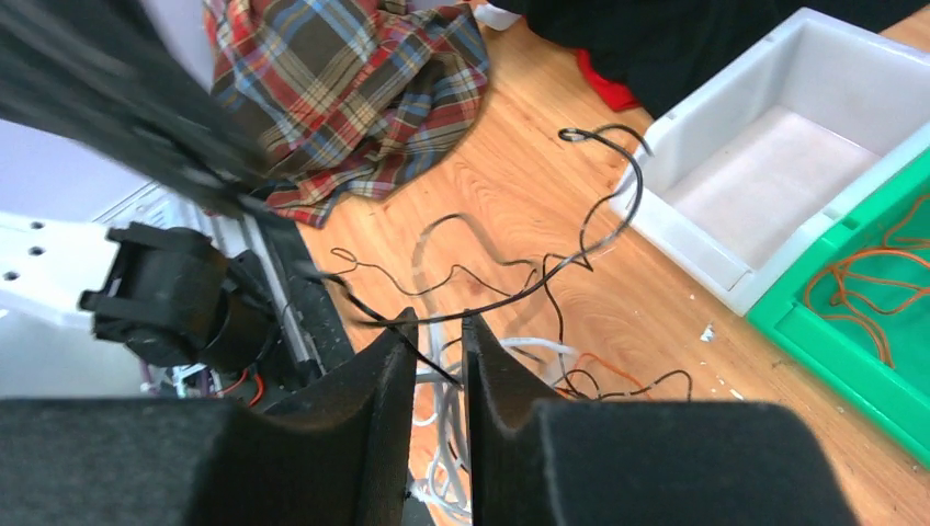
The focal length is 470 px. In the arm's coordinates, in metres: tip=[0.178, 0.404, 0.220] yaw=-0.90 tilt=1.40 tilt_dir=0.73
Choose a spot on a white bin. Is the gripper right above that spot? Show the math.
White bin: pixel (802, 126)
Spot straight below the gripper: (441, 322)
Offset right in the picture ~ 0.224 m
Offset up in the picture ~ 0.218 m
Picture right, in the arm's axes = (cos(yaw), sin(yaw)) = (cos(-0.90), sin(-0.90)) = (0.622, -0.783)
Picture up, in the arm's axes = (-sin(yaw), cos(yaw)) = (0.783, 0.622)
Move = offset right * picture right + offset up * picture up = 0.224 * (0.622, -0.783) + 0.218 * (0.783, 0.622) = (0.310, -0.040) m
Goal = tip + move = (0.178, 0.404) + (0.310, -0.040) = (0.488, 0.364) m
Distance to move = sqrt(0.310**2 + (-0.040)**2) = 0.313 m
Lined up (within 0.02 m)? 0.313 >= 0.02, so no
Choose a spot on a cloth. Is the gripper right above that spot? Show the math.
Cloth: pixel (350, 77)
Spot straight below the gripper: (441, 322)
Offset right in the picture ~ -0.133 m
Offset up in the picture ~ 0.298 m
Picture right, in the arm's axes = (cos(yaw), sin(yaw)) = (cos(-0.90), sin(-0.90)) = (0.622, -0.783)
Picture up, in the arm's axes = (-sin(yaw), cos(yaw)) = (0.783, 0.622)
Move = offset right * picture right + offset up * picture up = -0.133 * (0.622, -0.783) + 0.298 * (0.783, 0.622) = (0.151, 0.289) m
Goal = tip + move = (0.178, 0.404) + (0.151, 0.289) = (0.329, 0.693) m
Distance to move = sqrt(0.151**2 + 0.289**2) = 0.326 m
Lined up (within 0.02 m)? 0.326 >= 0.02, so no
